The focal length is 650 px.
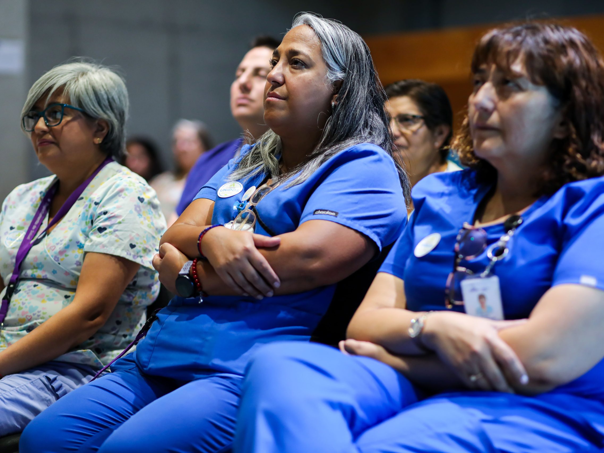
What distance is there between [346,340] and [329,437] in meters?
0.33

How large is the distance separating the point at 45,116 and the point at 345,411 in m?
1.52

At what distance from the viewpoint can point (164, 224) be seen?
216cm

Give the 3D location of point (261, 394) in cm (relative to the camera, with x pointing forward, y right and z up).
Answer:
(117, -7, -30)

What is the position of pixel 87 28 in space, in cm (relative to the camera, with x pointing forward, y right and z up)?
(632, -209, 193)

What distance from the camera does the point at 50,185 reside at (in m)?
2.29

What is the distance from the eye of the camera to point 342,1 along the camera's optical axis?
25.3 feet

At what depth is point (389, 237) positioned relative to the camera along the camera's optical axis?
1.65 metres

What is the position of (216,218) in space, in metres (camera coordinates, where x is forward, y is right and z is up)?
(1.84, -0.24, 0.02)

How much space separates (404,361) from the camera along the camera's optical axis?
1.35 m

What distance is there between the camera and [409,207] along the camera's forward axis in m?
2.07

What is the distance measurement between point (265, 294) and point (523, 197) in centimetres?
64

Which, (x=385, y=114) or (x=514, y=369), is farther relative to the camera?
(x=385, y=114)

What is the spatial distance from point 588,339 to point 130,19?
20.5ft

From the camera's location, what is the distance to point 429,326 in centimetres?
126

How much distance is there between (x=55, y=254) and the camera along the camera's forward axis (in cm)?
204

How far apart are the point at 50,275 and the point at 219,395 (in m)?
0.86

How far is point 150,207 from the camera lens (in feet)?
6.95

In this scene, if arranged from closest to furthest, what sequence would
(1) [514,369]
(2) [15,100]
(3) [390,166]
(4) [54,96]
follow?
(1) [514,369], (3) [390,166], (4) [54,96], (2) [15,100]

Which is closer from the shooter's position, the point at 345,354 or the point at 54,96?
the point at 345,354

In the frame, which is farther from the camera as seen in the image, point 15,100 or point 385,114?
point 15,100

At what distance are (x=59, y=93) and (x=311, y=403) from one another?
1.53m

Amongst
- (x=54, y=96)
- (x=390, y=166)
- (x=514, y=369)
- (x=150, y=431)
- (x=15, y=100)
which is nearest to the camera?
(x=514, y=369)
